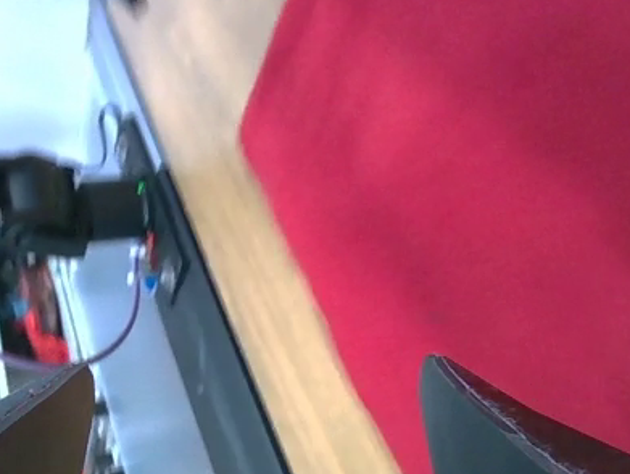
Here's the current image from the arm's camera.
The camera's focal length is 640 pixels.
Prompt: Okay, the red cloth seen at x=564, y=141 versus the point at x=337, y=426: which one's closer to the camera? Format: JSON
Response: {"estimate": "red cloth seen at x=564, y=141"}

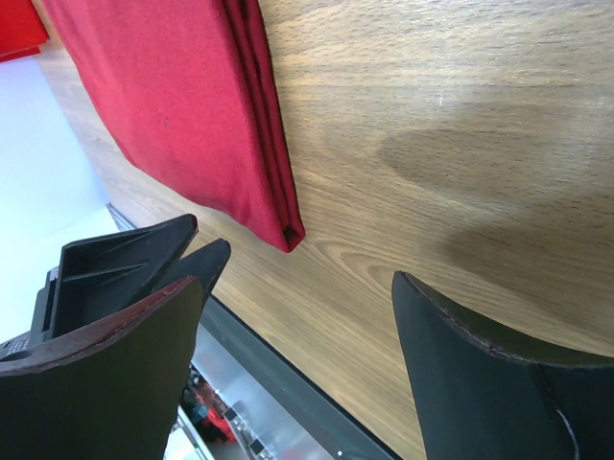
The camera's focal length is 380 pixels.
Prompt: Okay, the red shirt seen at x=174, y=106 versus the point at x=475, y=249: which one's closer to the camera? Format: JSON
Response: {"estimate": "point at x=475, y=249"}

